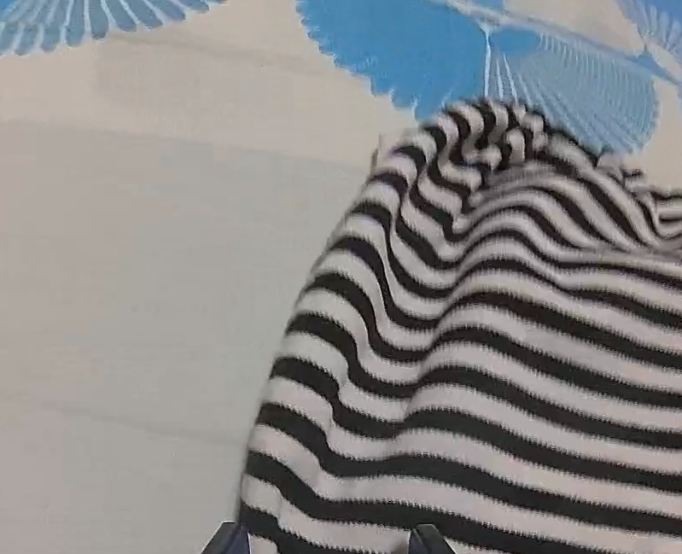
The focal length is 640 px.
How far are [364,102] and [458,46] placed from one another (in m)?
0.105

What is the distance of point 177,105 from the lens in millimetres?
306

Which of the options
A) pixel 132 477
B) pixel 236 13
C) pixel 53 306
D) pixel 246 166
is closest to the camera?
pixel 132 477

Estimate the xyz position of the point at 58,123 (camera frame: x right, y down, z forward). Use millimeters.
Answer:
(-137, -80, 285)

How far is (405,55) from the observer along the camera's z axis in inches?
14.78

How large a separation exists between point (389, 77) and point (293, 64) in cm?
5.6

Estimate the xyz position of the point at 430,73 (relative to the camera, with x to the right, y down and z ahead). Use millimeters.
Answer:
(54, -125, 370)

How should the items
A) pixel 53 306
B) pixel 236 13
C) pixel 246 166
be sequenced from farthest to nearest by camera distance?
pixel 236 13, pixel 246 166, pixel 53 306

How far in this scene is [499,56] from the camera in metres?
0.402

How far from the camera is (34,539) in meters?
0.182

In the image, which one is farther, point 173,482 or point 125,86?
point 125,86

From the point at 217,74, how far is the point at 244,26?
0.053 meters

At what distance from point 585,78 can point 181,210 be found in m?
0.308

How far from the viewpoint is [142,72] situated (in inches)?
12.44

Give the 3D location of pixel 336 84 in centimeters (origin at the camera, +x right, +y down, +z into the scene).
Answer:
(-0.2, -10.8, 34.2)

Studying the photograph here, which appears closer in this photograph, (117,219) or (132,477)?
(132,477)

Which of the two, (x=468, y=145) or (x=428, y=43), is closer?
(x=468, y=145)

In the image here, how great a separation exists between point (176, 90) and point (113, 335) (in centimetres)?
14.5

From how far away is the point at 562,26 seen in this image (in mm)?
453

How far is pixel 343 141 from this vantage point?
315 millimetres

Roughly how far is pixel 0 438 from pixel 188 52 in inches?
9.03

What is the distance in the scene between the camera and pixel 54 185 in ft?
0.866

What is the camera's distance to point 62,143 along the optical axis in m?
0.278
